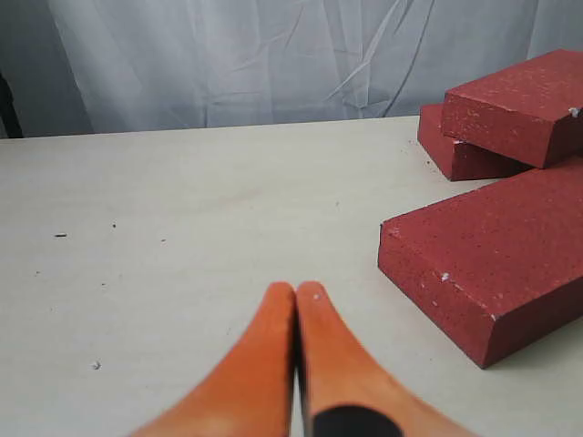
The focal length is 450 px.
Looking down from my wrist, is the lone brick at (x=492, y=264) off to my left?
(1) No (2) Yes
1
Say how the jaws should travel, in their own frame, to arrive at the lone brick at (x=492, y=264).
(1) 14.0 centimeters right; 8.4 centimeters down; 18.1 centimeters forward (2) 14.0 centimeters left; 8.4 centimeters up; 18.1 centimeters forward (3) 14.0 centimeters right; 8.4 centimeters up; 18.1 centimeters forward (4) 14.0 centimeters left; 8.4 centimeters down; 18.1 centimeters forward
1
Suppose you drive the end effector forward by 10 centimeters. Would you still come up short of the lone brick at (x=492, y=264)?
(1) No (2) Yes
2
